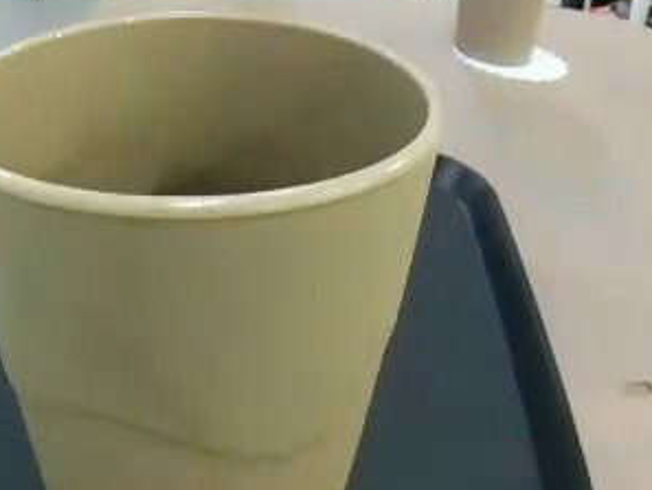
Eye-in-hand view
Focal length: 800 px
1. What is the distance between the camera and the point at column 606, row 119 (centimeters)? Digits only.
56.8
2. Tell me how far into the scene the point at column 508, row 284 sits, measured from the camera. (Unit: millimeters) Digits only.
363
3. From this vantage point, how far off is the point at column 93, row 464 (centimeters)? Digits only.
13.7
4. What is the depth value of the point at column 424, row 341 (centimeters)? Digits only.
33.3
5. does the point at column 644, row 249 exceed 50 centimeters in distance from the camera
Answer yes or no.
no
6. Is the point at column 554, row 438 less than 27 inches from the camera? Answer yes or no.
yes
